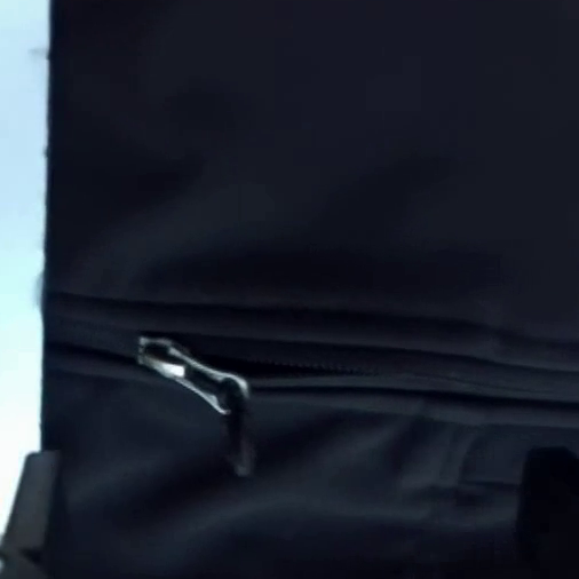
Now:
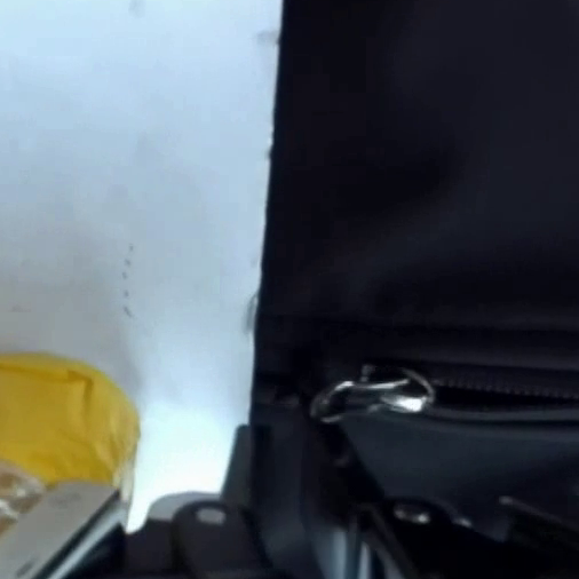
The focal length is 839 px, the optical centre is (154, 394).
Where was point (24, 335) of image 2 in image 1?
out of view
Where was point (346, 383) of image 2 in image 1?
[128, 353]
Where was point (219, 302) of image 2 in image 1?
[9, 281]
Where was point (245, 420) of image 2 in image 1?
[38, 386]
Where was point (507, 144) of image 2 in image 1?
[244, 148]
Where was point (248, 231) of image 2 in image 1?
[30, 220]
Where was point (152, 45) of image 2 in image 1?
out of view
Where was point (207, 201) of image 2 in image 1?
out of view
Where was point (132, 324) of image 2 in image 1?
out of view
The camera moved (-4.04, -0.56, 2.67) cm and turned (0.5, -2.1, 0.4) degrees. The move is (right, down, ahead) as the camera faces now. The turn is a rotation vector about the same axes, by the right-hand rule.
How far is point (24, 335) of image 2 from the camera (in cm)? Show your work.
Same point in image 1: out of view, so can't triangulate
Estimated depth ≈ 18.0 cm
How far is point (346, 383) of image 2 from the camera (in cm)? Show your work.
Same point in image 1: (128, 353)
Lens distortion: small
Corrected for the turn = (128, 353) rotated by (-0.5, 2.1, -0.4) degrees = (159, 360)
Disparity in x = 159 − 346 = -187 px
Pixels from centre = 159 − 154 = 5 px
Depth = (focal length × move right − pixels from centre × move ahead) ÷ disparity = (839 × (-4.04) − 5 × 2.67) ÷ (-187) = (-3389.56 − 13.35) ÷ (-187) = -3402.91 ÷ (-187) = 18.2 cm
